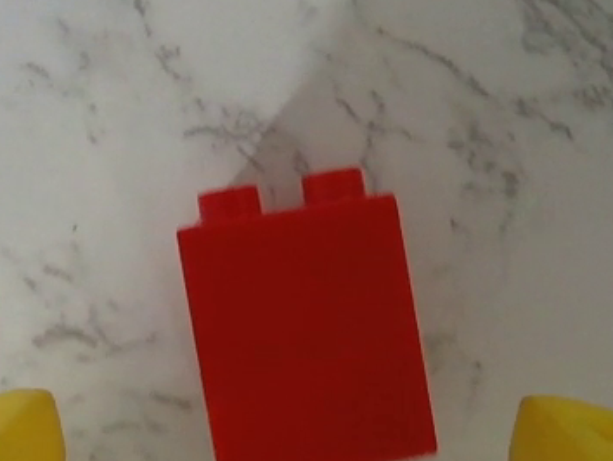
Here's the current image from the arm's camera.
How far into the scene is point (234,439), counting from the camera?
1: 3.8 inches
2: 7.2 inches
1
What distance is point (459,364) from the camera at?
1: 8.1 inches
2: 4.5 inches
2
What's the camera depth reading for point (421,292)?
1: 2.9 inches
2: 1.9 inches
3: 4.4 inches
3
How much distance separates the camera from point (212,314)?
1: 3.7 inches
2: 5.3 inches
1
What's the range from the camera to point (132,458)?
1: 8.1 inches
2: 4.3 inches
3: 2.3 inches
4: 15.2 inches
2
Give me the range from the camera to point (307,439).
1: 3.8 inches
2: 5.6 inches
1
